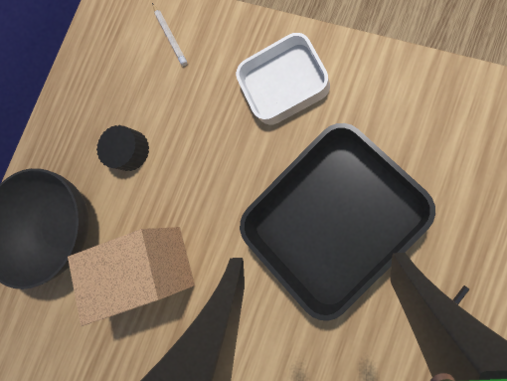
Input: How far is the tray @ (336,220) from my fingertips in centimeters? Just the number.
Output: 25.8
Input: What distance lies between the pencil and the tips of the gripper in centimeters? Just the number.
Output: 42.9
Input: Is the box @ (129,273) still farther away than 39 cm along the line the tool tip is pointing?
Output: no
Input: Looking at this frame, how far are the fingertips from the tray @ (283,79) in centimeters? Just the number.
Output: 32.8
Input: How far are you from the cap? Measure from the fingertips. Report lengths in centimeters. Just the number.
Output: 37.4
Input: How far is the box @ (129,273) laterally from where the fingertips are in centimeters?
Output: 16.9 to the left
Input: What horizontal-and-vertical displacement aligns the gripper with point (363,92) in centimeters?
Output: 8.3 to the right and 4.1 up
